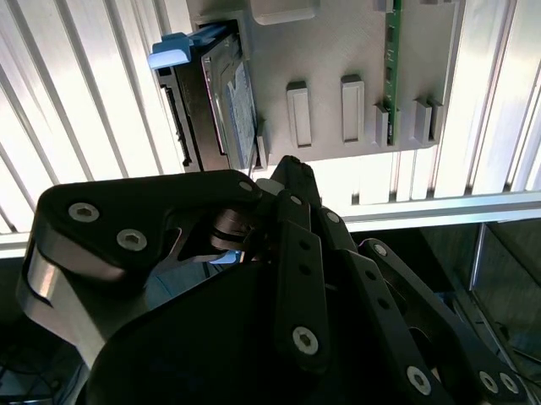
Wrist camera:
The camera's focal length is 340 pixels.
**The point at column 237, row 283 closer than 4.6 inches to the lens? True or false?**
true

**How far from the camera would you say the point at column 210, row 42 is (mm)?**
About 164 millimetres from the camera.

